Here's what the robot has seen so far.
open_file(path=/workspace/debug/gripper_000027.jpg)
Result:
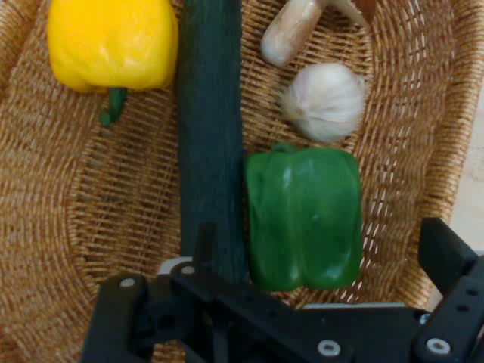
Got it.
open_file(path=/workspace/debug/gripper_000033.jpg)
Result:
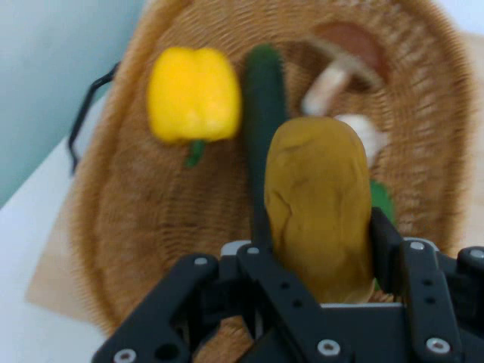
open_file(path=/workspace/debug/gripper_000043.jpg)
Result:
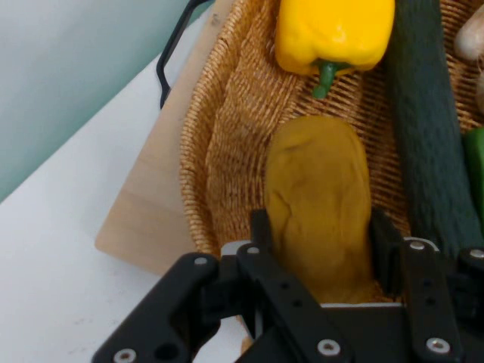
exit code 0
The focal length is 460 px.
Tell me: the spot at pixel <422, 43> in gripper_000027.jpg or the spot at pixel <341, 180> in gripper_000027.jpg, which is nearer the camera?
the spot at pixel <341, 180> in gripper_000027.jpg
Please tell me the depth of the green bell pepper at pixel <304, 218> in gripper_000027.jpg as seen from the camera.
23.5 cm
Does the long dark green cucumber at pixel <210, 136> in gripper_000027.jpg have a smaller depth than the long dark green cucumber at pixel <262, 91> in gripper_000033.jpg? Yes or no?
yes
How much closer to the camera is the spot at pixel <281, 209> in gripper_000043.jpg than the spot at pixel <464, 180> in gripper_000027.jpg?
13.2 cm
